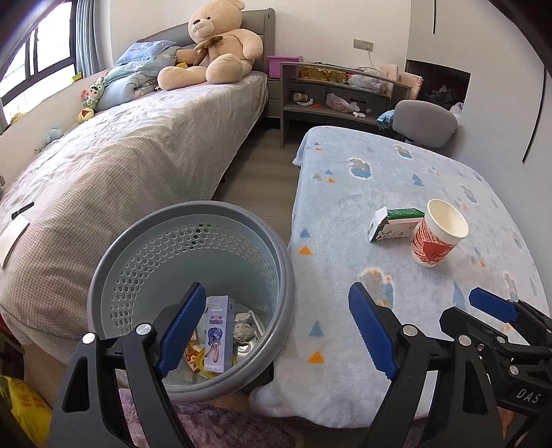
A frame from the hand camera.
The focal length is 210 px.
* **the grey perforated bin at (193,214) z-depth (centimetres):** 30.2
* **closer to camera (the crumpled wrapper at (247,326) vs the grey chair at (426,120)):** crumpled wrapper
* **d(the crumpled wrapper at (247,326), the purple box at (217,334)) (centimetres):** 6.8
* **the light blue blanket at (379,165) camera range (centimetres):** 43.1
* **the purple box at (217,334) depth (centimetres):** 34.8
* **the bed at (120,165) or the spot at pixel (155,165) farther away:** spot at pixel (155,165)
